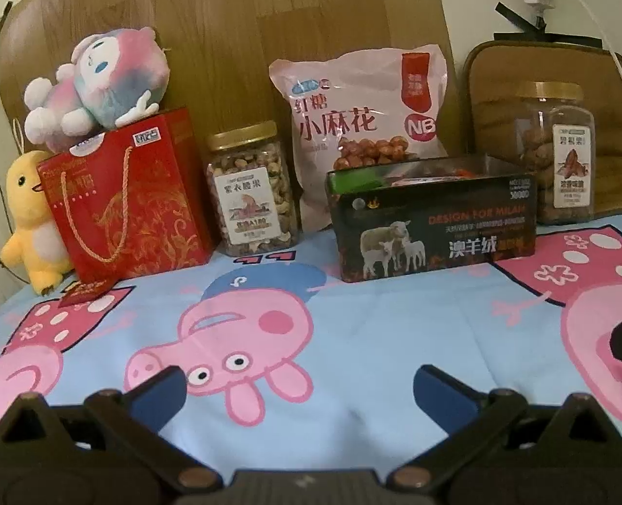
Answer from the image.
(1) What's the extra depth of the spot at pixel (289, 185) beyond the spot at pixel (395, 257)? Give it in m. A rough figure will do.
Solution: 0.11 m
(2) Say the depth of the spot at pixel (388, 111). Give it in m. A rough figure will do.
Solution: 0.41 m
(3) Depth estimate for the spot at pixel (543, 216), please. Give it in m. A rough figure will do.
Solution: 0.36 m
